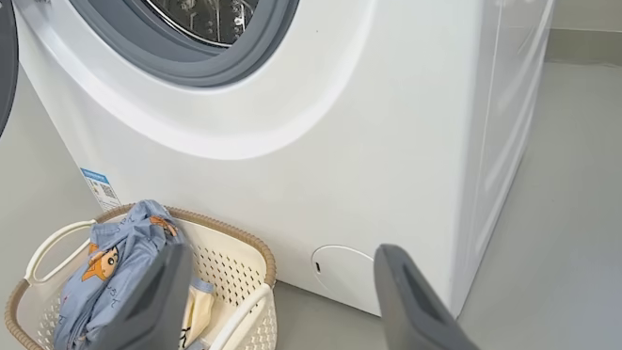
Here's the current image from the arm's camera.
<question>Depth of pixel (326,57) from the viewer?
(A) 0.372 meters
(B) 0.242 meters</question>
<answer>(A)</answer>
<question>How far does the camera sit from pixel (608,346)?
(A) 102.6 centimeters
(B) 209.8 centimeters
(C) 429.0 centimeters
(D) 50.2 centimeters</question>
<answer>(D)</answer>
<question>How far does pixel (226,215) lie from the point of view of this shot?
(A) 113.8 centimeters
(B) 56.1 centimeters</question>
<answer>(B)</answer>
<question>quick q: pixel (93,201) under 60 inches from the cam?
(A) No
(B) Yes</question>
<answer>(B)</answer>
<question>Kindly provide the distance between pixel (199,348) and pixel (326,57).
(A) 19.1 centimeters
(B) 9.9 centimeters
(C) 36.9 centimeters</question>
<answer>(C)</answer>
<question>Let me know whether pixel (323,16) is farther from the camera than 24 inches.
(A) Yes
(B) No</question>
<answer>(B)</answer>
